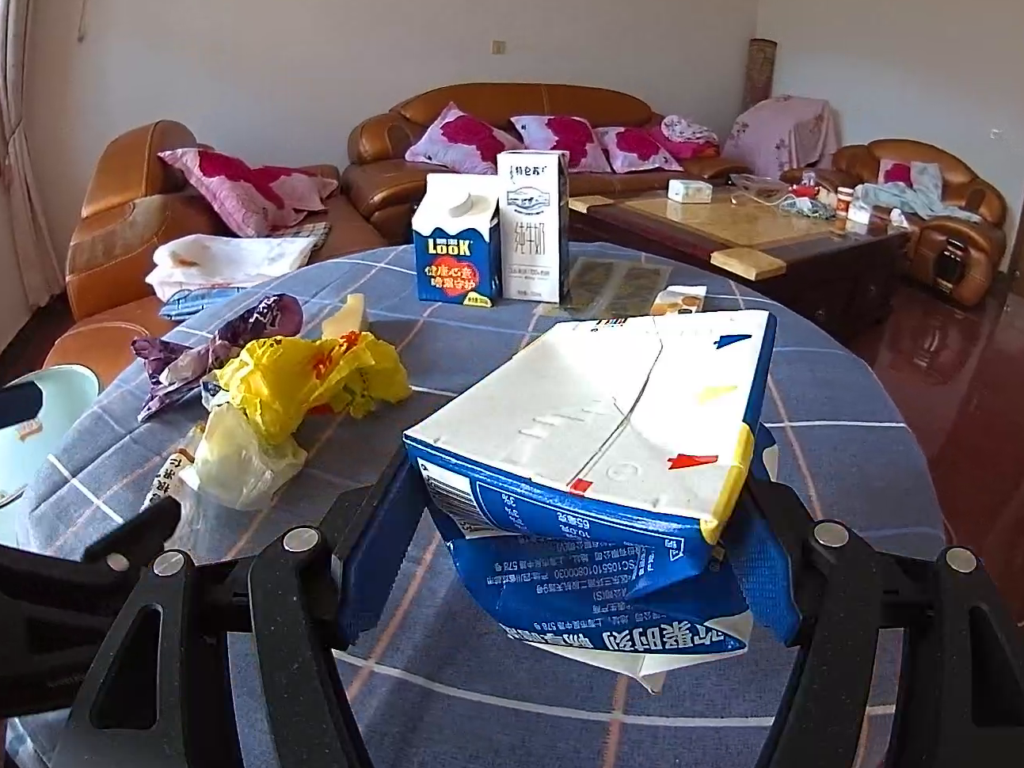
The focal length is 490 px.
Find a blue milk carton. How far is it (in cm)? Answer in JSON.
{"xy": [454, 220], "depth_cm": 39.0}
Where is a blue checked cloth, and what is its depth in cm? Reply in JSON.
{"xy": [480, 728], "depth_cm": 11.3}
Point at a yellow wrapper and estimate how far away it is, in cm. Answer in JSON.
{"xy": [278, 378], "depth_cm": 21.2}
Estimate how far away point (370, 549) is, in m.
0.07
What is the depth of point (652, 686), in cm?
12.7
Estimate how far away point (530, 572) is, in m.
0.10
